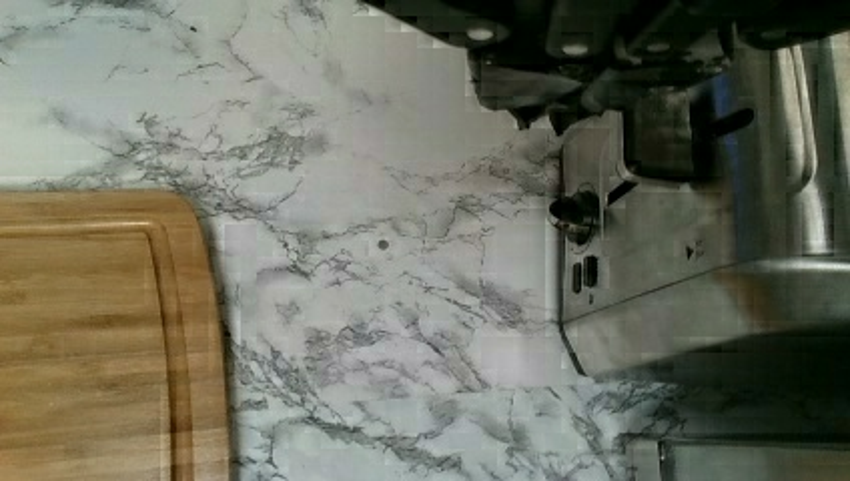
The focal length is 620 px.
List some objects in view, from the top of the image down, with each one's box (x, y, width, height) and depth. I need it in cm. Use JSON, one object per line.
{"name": "stainless steel coffee machine", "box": [553, 34, 297, 355], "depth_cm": 22.9}
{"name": "wooden cutting board", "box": [0, 190, 229, 291], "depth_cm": 29.8}

